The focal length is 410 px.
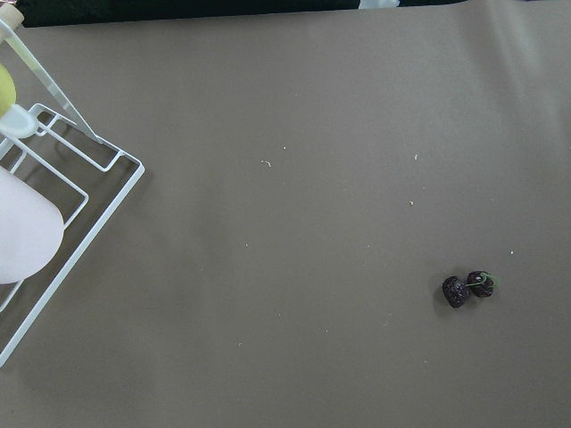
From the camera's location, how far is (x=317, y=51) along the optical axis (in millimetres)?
492

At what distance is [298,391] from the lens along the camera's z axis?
386 millimetres

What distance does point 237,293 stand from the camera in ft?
1.332

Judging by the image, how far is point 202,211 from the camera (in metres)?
0.426

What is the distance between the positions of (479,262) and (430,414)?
0.160 meters

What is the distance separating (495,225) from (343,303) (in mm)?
191

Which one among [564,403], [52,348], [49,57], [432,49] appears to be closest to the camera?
[52,348]

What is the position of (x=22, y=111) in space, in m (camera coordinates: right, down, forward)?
(-0.172, -0.068, 0.270)

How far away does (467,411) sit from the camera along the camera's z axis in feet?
1.291

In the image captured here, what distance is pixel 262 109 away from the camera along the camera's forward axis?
46.5cm

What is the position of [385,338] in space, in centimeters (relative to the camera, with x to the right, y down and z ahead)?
(9.8, 11.9, 40.6)

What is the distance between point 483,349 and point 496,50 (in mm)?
360

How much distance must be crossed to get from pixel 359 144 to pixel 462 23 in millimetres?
224

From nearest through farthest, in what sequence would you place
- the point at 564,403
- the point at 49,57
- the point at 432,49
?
the point at 564,403, the point at 49,57, the point at 432,49

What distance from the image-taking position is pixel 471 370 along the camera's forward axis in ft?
1.328

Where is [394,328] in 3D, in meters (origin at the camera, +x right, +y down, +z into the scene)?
(0.107, 0.111, 0.409)

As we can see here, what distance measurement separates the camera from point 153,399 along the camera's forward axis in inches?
14.71

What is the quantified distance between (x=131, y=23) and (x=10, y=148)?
0.194 m

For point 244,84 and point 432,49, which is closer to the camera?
point 244,84

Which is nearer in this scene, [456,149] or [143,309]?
[143,309]

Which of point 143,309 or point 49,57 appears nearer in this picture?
point 143,309

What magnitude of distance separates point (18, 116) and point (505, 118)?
1.601ft

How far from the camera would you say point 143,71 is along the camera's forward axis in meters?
0.465
